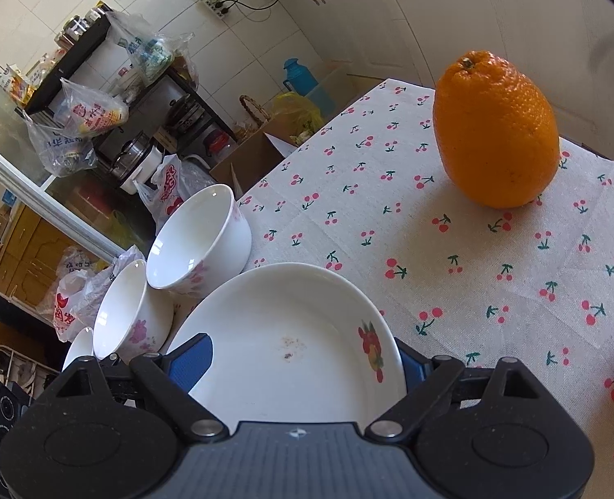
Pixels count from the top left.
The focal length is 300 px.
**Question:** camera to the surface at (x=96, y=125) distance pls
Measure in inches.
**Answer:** 37.4 in

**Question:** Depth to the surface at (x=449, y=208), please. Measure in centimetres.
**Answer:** 18.9 cm

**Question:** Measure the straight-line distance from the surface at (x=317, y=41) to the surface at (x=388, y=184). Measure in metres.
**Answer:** 1.656 m

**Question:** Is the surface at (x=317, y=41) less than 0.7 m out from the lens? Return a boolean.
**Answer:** false

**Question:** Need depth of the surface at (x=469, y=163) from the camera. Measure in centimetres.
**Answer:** 14.7 cm

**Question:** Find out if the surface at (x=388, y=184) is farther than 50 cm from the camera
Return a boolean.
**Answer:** false

